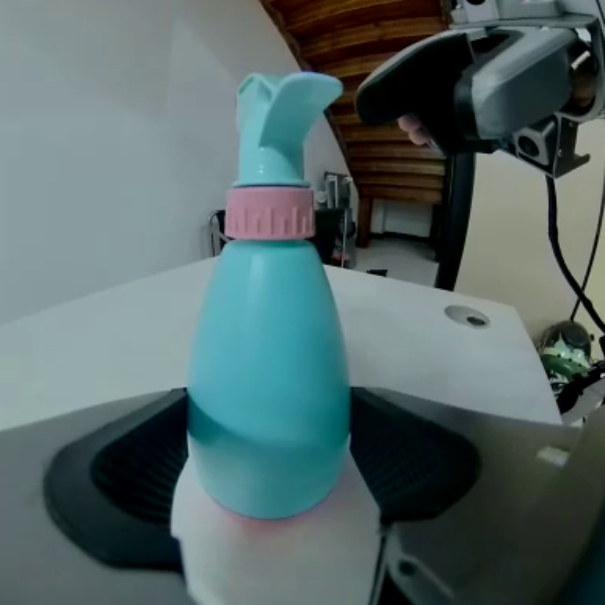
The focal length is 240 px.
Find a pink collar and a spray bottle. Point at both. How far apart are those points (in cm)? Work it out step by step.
Pink collar: pixel (271, 213), depth ≈ 6.4 cm
Spray bottle: pixel (267, 384), depth ≈ 6.3 cm
Difference in the image plane ≈ 4.8 cm
Depth difference = 6.4 - 6.3 = 0.1 cm
Total distance = √(difference in the image plane² + depth difference²) = √(4.8² + 0.1²) = 4.8 cm
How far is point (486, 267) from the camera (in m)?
1.191
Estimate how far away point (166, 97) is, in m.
0.920
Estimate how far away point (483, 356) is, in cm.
19.3
